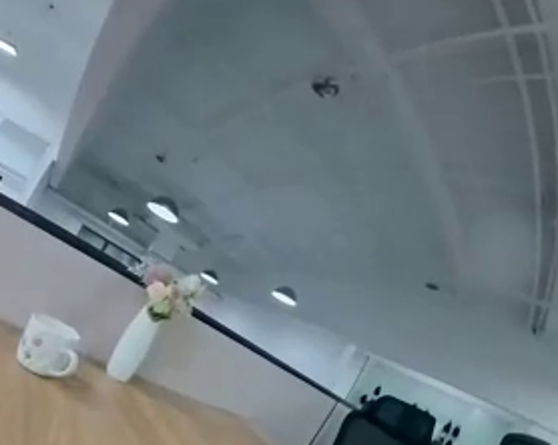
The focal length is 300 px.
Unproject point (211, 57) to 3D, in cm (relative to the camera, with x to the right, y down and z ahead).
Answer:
(-59.1, -175.7, 315.6)

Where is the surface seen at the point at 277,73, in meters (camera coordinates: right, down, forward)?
(0.048, -1.477, 3.121)

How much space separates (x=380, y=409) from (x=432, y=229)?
121.58 inches

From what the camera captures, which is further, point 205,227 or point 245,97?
point 205,227

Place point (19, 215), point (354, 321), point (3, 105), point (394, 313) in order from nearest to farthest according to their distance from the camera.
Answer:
point (19, 215) < point (3, 105) < point (394, 313) < point (354, 321)

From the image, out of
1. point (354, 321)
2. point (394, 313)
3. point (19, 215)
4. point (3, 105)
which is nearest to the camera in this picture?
point (19, 215)

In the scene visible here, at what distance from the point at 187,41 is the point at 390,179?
2.588m

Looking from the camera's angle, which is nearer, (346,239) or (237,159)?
(237,159)

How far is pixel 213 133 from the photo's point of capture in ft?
13.621

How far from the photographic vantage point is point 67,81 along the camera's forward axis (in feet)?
12.563

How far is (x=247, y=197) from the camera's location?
514.2 centimetres

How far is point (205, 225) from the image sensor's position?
6.543m

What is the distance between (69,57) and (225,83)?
226.2 centimetres

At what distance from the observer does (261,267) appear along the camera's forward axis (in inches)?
260.52

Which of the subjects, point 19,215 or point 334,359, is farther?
point 334,359

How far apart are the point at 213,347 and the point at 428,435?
1078mm

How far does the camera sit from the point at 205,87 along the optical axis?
353.5 centimetres

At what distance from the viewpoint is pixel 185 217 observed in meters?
6.444

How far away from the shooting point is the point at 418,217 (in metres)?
3.933

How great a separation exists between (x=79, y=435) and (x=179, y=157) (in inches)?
194.90

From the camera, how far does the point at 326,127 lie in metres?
3.477

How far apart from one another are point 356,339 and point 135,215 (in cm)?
542.8

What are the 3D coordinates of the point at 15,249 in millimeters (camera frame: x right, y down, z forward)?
(-558, 22, 498)
